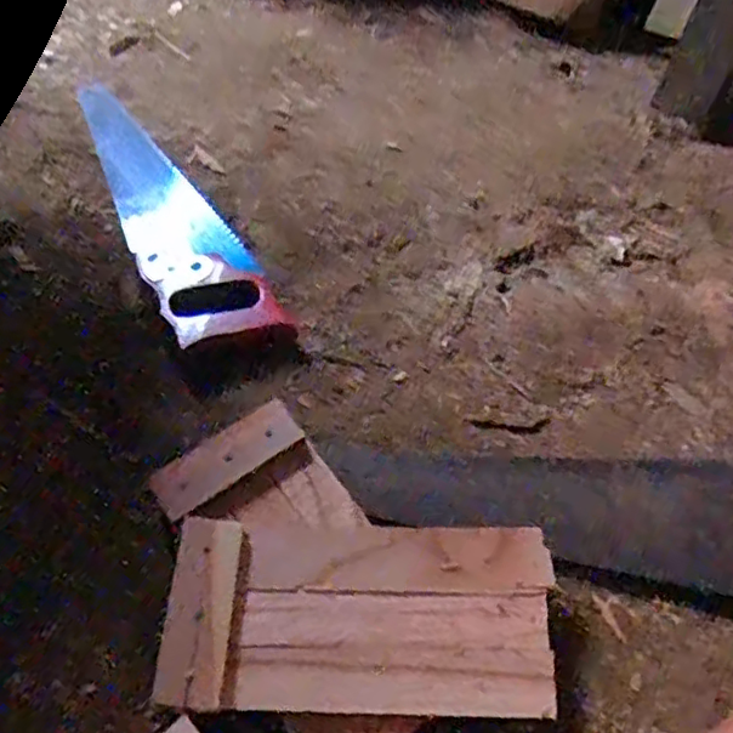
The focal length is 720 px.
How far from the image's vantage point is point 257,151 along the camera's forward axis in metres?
0.705

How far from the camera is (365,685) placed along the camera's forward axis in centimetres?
38.1

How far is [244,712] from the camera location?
37.6cm

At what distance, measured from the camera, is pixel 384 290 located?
577 mm

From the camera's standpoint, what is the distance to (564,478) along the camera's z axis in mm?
468

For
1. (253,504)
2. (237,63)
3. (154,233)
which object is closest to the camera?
(253,504)

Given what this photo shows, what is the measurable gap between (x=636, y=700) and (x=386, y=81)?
0.622 m

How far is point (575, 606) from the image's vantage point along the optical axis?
1.386 ft

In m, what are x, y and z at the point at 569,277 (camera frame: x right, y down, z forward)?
(0.163, -0.071, 0.579)

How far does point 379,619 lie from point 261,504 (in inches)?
3.92

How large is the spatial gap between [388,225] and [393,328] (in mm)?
117

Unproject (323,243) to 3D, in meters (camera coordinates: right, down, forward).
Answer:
(-0.036, -0.104, 0.612)

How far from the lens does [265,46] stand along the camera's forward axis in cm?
83.0

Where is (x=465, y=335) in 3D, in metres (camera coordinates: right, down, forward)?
(0.076, -0.024, 0.555)

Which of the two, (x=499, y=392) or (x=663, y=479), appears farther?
(x=499, y=392)

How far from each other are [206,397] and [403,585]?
0.612ft

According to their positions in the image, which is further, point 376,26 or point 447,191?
point 376,26

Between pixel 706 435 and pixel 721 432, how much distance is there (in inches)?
0.43

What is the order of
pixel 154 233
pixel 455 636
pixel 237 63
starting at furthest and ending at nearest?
pixel 237 63, pixel 154 233, pixel 455 636

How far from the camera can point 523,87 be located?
0.728m

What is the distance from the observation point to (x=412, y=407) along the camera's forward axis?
50.6 centimetres

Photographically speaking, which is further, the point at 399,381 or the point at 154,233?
the point at 154,233

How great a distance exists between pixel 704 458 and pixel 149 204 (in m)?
0.488
